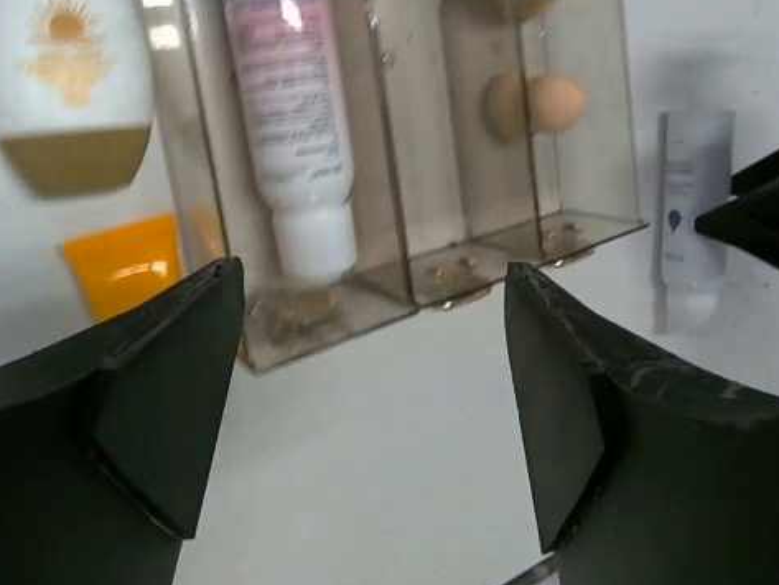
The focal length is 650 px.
In the left-right direction, the orange tube near (122, 266) is displaced from the claw by 10.9 cm to the left.
In the left-right direction, the white egg-shaped bottle near (61, 48) is displaced from the claw by 11.9 cm to the left.
Projected onto the approach axis, the distance from the fingertips to the white egg-shaped bottle near (61, 48) comes to 11.3 cm.
With respect to the gripper tips, the lateral displacement of the plain white tube near (697, 159) is 21.3 cm to the right.
